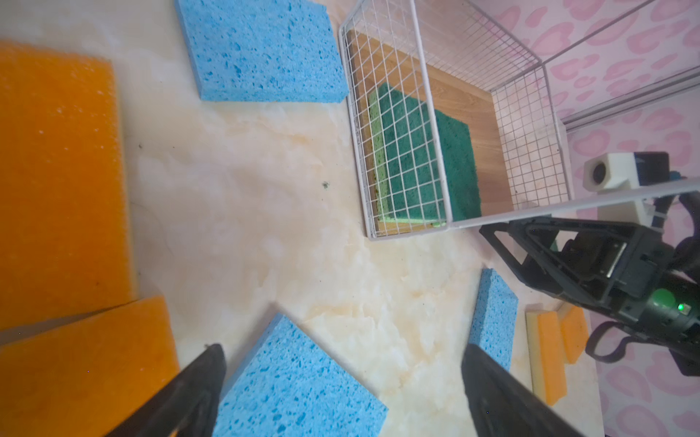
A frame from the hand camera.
Question: If I poke the right side of the blue sponge at column 261, row 46, as seen in the image, does it move closer to the orange sponge at column 66, row 272?
Answer: yes

Question: In a nearest-first ordering of the orange sponge at column 66, row 272 and the blue sponge at column 261, row 46 by distance from the camera, would placing the blue sponge at column 261, row 46 first be correct or wrong?
Answer: wrong

Question: If the image were rotated by 180 degrees, would the orange sponge at column 66, row 272 lie to the left or right of the blue sponge at column 261, row 46?
Answer: right

